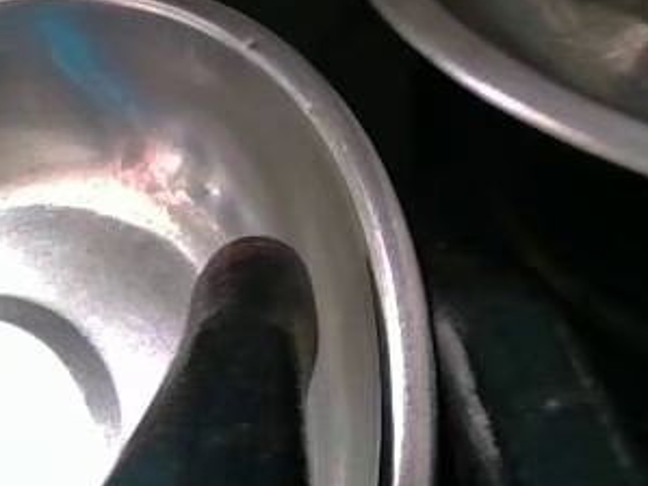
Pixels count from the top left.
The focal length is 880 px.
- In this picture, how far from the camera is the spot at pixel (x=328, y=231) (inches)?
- approx. 4.4 inches
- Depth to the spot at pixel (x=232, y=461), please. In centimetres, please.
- approx. 6.4 centimetres
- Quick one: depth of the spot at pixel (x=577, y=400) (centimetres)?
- approx. 6.7 centimetres
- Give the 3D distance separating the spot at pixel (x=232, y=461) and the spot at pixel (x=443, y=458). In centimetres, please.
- approx. 2.0 centimetres
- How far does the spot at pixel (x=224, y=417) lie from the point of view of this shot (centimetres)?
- approx. 6.8 centimetres
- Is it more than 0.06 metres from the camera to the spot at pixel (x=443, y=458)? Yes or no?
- yes
